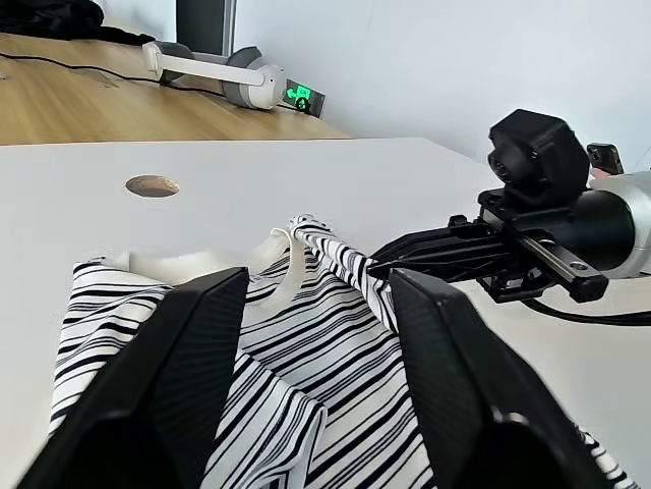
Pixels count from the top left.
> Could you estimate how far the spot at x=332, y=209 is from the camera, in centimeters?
It's roughly 37.5 cm from the lens.
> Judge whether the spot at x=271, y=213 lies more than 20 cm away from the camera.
yes
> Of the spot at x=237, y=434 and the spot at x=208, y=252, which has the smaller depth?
Going with the spot at x=237, y=434.
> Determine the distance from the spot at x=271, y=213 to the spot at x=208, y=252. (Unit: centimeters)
I'd say 12.5 cm.
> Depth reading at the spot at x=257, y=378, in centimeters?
I'd estimate 17.1 cm.
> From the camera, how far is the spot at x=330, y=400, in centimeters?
Close to 17.4 cm.
